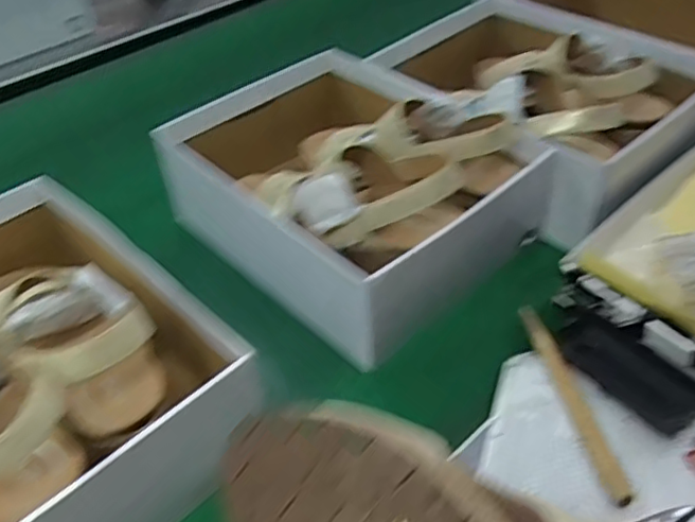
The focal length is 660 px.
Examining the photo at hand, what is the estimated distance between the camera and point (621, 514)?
439mm

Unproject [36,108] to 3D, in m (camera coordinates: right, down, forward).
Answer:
(-0.362, -0.177, 0.772)

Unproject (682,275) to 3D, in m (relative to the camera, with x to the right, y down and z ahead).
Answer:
(0.268, 0.011, 0.530)

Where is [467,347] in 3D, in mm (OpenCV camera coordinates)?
(104, 75, 575)

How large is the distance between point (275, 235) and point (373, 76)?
28.0 cm

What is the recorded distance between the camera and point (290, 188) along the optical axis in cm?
61.5

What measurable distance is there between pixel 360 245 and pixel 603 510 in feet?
0.87

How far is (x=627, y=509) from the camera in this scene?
44.0cm

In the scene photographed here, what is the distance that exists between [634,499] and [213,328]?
0.31m

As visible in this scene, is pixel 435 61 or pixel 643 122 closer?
pixel 643 122

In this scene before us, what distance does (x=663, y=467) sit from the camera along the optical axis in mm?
464

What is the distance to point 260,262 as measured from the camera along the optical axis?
59.5cm

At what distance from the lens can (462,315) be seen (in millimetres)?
612

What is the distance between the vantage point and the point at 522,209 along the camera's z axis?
0.62 meters

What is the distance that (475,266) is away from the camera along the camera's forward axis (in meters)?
0.64

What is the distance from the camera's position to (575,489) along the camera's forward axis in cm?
45.2

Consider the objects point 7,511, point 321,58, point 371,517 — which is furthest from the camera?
point 321,58

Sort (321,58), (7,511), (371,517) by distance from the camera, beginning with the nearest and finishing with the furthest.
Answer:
(371,517)
(7,511)
(321,58)

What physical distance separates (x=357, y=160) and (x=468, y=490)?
1.223ft

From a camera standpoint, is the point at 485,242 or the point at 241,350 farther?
the point at 485,242

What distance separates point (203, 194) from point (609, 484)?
0.41m

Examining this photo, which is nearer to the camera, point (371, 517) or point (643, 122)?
point (371, 517)

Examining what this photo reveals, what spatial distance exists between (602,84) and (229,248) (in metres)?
0.40
